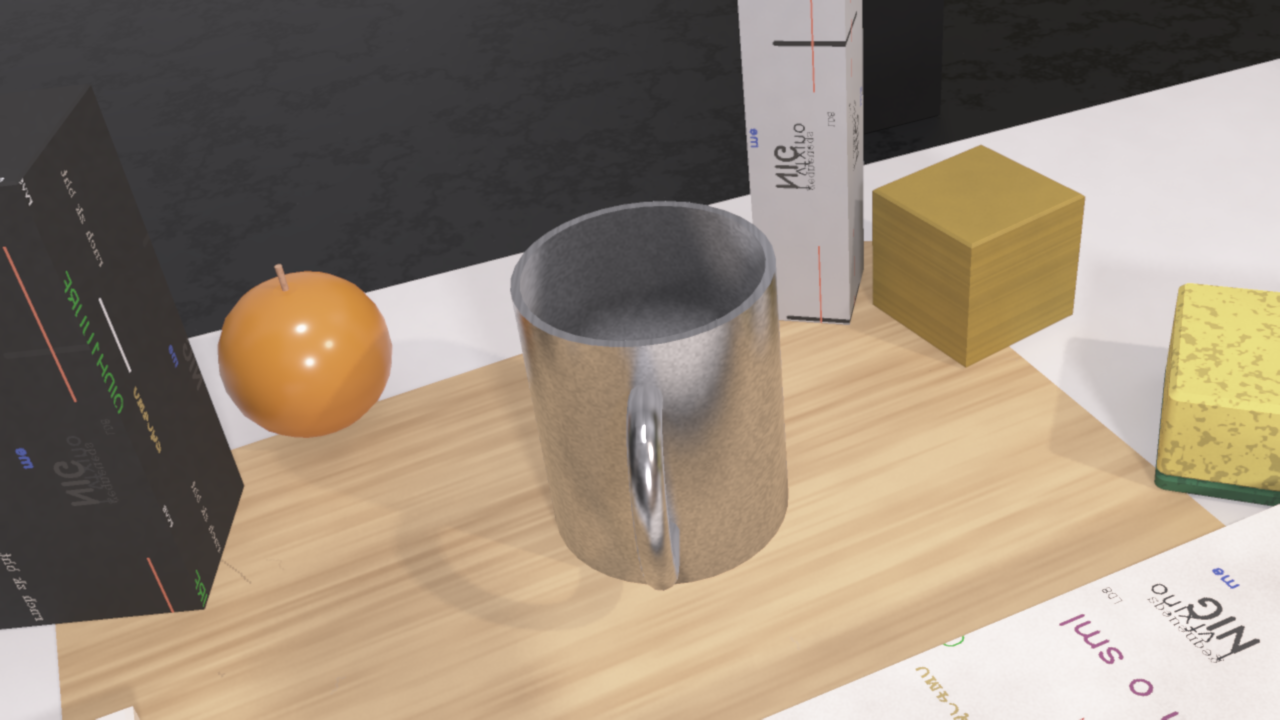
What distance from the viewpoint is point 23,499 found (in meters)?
0.41

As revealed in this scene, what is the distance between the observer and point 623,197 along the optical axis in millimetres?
1924

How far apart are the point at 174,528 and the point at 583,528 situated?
0.13 metres

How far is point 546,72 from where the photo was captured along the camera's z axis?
2317mm

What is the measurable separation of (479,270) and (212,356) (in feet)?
0.40

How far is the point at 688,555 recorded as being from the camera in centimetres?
41.8

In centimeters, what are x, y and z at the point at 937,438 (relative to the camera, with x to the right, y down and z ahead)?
(10.7, 2.8, 46.9)

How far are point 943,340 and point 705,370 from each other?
159 millimetres

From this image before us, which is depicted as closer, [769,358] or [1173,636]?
[1173,636]

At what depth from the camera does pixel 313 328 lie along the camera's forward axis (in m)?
0.47

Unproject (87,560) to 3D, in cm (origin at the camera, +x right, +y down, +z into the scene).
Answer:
(-17.9, 6.5, 42.3)

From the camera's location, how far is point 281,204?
6.635 ft

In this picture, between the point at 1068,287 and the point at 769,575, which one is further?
the point at 1068,287

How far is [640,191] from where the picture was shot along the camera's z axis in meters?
1.93

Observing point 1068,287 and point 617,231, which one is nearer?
point 617,231

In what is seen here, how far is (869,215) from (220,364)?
29.2 cm

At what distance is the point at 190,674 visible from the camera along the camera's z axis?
416 millimetres

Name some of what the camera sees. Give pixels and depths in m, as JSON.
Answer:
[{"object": "block", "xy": [975, 252], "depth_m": 0.468}]
